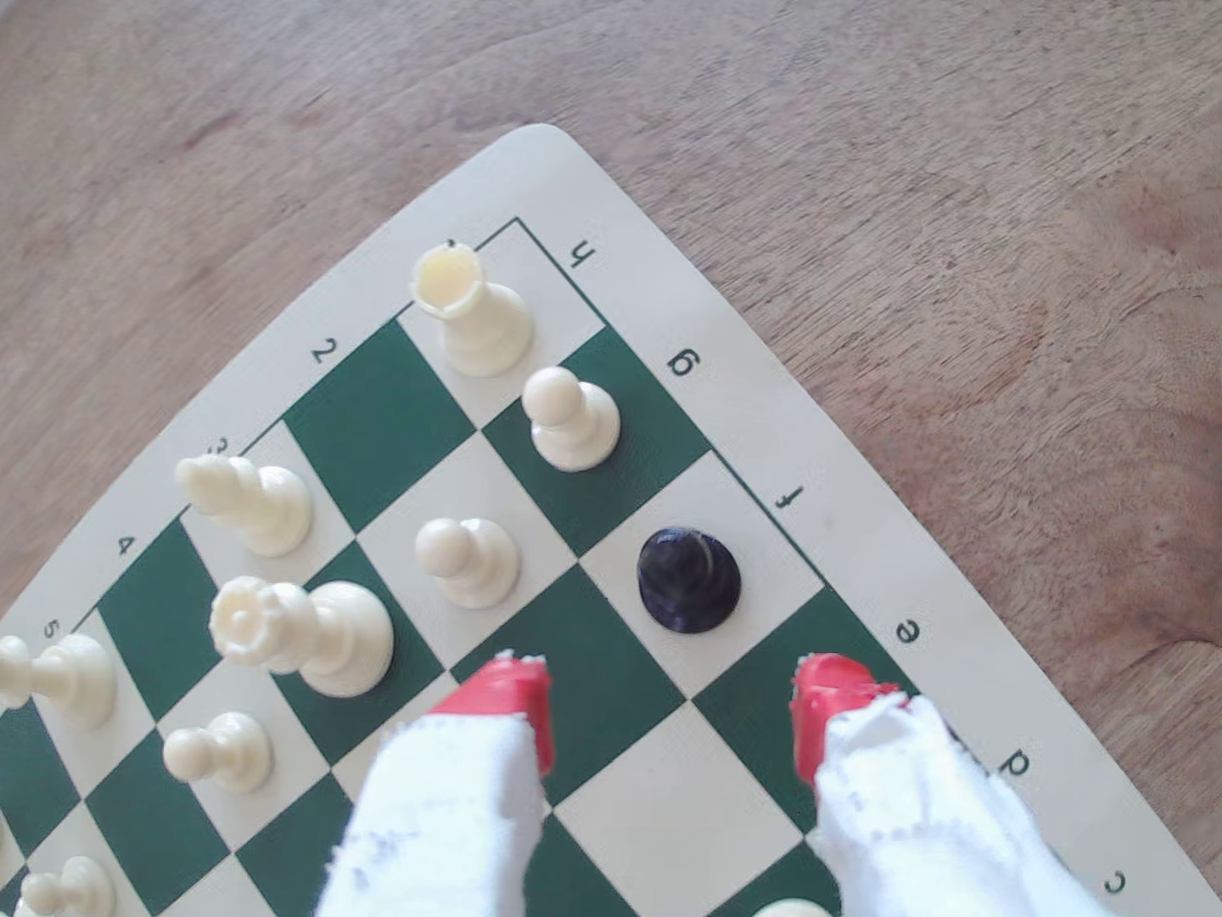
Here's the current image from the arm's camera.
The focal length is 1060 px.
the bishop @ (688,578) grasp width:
22 mm.
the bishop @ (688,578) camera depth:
206 mm.
